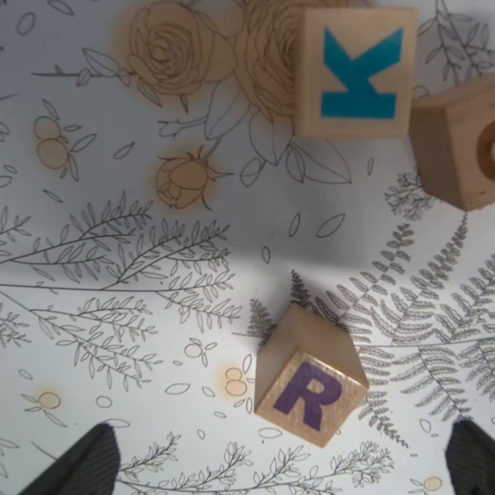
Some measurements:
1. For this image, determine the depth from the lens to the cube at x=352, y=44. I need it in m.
Roughly 0.09m
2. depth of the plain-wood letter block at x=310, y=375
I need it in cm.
Roughly 12cm
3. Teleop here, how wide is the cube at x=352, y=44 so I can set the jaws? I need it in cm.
Roughly 3cm
